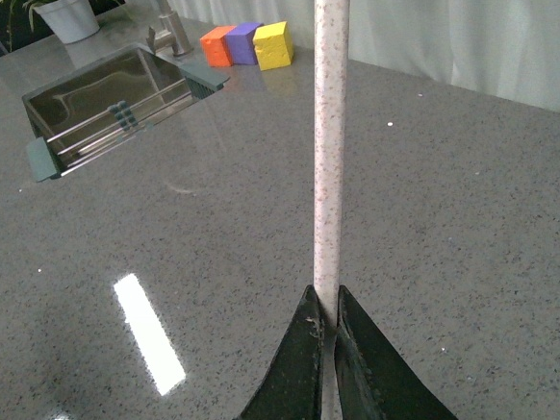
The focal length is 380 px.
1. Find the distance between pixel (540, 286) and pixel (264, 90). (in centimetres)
51.7 cm or so.
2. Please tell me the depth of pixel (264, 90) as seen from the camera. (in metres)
About 0.668 m.
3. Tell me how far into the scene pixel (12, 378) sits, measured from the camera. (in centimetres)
I'd estimate 35.6 cm.
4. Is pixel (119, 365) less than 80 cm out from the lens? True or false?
True
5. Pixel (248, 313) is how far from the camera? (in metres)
Roughly 0.339 m from the viewpoint.
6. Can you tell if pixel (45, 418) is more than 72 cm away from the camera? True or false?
False
